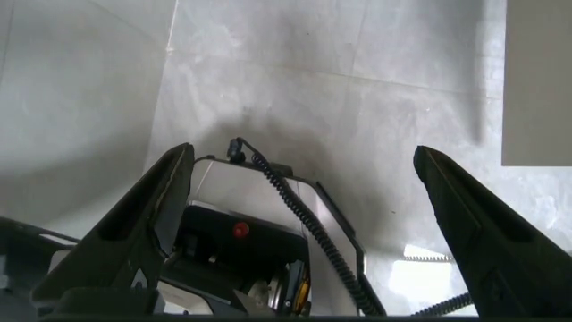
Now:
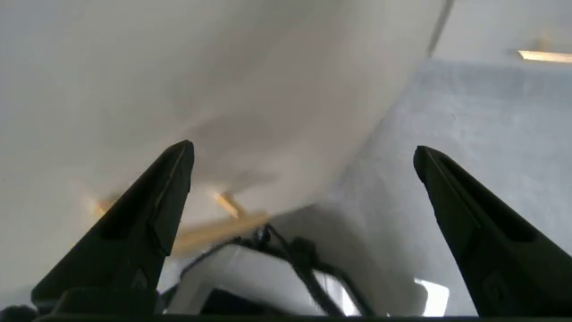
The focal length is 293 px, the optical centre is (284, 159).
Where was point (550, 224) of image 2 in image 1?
out of view
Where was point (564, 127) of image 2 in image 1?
out of view
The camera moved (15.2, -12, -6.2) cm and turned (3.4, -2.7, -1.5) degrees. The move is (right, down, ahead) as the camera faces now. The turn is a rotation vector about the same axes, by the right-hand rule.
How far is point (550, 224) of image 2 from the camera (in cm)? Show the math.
Same point in image 1: out of view, so can't triangulate
Depth by eye ≈ 60.1 cm
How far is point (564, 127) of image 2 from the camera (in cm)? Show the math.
Same point in image 1: out of view, so can't triangulate
Depth by eye ≈ 59.2 cm
